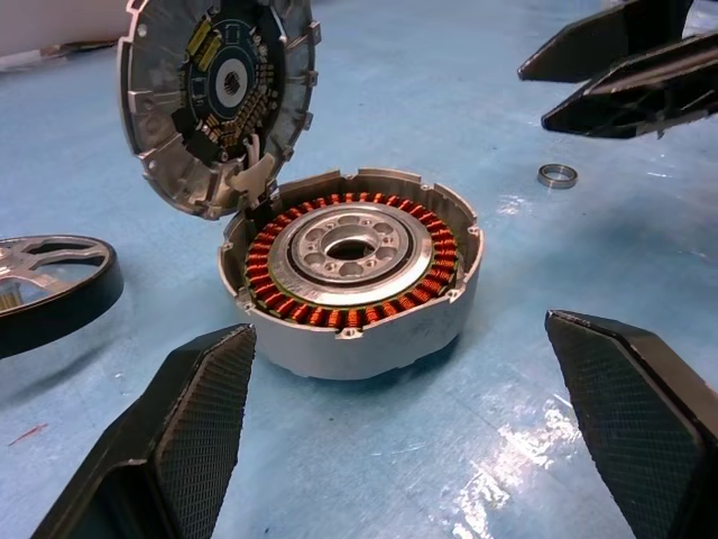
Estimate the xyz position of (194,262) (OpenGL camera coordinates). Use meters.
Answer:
(-0.081, 0.006, -0.218)

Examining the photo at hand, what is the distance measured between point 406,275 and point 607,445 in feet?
0.277

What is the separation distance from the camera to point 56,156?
0.977ft

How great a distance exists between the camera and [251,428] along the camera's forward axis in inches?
5.84

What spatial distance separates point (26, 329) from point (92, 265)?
49mm

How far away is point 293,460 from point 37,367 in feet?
0.373

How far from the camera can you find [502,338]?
0.172m

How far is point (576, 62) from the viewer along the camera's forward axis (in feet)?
0.728

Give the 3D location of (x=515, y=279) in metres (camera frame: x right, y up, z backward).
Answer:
(0.068, -0.002, -0.196)

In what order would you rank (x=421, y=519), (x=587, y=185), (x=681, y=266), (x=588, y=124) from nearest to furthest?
(x=421, y=519) < (x=588, y=124) < (x=681, y=266) < (x=587, y=185)

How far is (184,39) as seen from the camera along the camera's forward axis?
4.97 inches

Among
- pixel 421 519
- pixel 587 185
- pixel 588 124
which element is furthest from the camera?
pixel 587 185

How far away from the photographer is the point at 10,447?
14.9 centimetres

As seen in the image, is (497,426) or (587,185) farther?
(587,185)

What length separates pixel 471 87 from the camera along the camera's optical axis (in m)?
0.376

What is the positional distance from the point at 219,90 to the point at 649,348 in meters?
0.141

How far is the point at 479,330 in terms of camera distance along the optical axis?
0.176 meters

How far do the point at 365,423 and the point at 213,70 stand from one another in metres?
0.126

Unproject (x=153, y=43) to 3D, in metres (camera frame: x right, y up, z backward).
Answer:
(-0.055, 0.061, -0.116)

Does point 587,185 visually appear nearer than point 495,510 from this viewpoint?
No

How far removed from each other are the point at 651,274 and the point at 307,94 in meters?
0.169

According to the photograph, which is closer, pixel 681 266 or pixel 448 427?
pixel 448 427

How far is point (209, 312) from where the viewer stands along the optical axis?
192 millimetres
